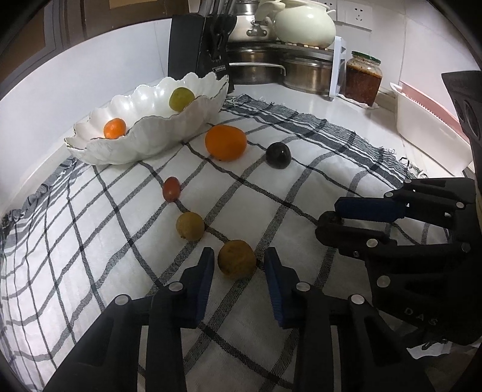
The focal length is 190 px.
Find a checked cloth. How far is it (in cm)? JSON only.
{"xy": [120, 241], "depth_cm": 14.5}
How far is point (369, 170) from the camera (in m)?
0.19
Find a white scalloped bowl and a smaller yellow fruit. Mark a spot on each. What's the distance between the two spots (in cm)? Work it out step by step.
White scalloped bowl: at (157, 132), depth: about 17.1 cm
Smaller yellow fruit: at (190, 225), depth: about 13.5 cm
Gap in the image plane: about 10.4 cm
Depth gap = 17.1 - 13.5 = 3.6 cm
Straight-line distance = sqrt(gap in the image plane^2 + depth gap^2) = sqrt(10.4^2 + 3.6^2) = 11.0 cm
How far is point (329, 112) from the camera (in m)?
0.31
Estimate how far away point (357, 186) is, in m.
0.17
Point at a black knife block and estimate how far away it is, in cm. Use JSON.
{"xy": [197, 57], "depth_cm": 28.1}
